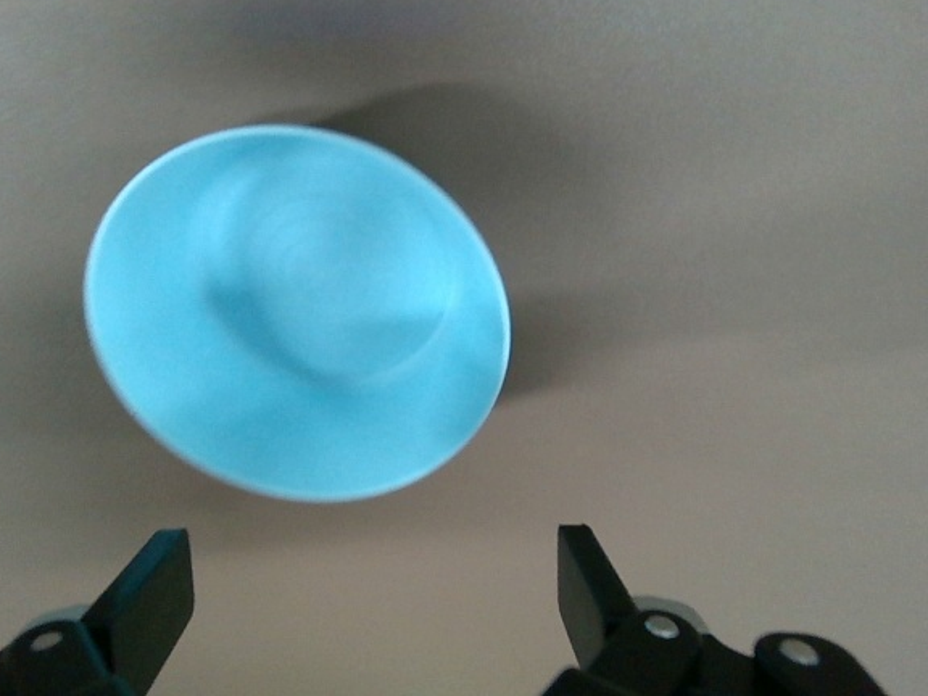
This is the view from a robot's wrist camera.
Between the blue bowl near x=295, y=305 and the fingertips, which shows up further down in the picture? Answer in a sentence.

In the picture, the fingertips appear further down.

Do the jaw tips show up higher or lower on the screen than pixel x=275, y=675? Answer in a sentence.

In the 2D image, the jaw tips appear higher than pixel x=275, y=675.

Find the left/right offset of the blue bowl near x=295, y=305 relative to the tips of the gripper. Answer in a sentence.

The left-right offset of the blue bowl near x=295, y=305 with respect to the end effector is 3.2 centimetres to the left.

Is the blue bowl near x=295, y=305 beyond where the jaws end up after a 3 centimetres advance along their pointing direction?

yes

